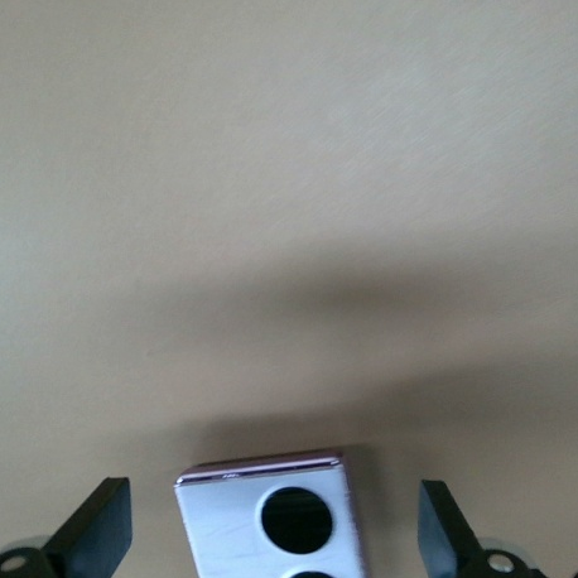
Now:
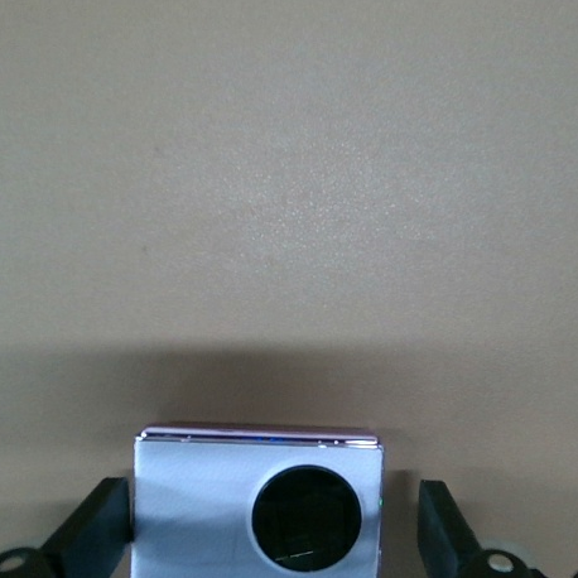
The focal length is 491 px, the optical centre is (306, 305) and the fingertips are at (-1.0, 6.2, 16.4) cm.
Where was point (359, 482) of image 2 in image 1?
[326, 493]
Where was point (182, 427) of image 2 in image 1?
[202, 470]
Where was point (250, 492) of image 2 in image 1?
[255, 508]
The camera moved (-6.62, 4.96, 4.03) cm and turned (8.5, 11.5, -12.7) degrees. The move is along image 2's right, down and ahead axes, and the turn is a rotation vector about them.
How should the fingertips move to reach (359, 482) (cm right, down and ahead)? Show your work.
Match in image 1: (326, 493)
Lens distortion: small
With the camera's turn undone = (326, 493) rotated by (-8.5, -11.5, 12.7) degrees = (170, 575)
Shift in x = 170 - 359 = -189 px
Pixels from centre = 170 - 306 = -136 px
Depth = (focal length * move right - pixels from centre * move ahead) / shift = (491 * (-6.62) - (-136) * 4.03) / (-189) = (-3250.42 - (-548.08)) / (-189) = -2702.34 / (-189) = 14.3 cm
Right of the camera = (x - centre x) * depth / focal length = (359 - 306) * 14.3 / 491 = 1.5 cm
Down from the camera = (y - centre y) * depth / focal length = (482 - 305) * 14.3 / 491 = 5.2 cm
From the fingertips = (right, down, depth) - fingertips = (1.5, 5.2, 14.3) - (-1.0, 6.2, 16.4) = (2.5, -1.0, -2.1) cm
Between the fingers? maybe
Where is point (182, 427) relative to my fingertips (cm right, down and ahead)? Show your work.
Match in image 1: (202, 470)
Lens distortion: small
With the camera's turn undone = (202, 470) rotated by (-8.5, -11.5, 12.7) degrees = (34, 529)
Shift in x = 34 - 182 = -148 px
Pixels from centre = 34 - 306 = -272 px
Depth = (focal length * move right - pixels from centre * move ahead) / shift = (491 * (-6.62) - (-272) * 4.03) / (-148) = (-3250.42 - (-1096.16)) / (-148) = -2154.26 / (-148) = 14.6 cm
Right of the camera = (x - centre x) * depth / focal length = (182 - 306) * 14.6 / 491 = -3.7 cm
Down from the camera = (y - centre y) * depth / focal length = (427 - 305) * 14.6 / 491 = 3.6 cm
From the fingertips = (right, down, depth) - fingertips = (-3.7, 3.6, 14.6) - (-1.0, 6.2, 16.4) = (-2.7, -2.6, -1.8) cm
Between the fingers? no
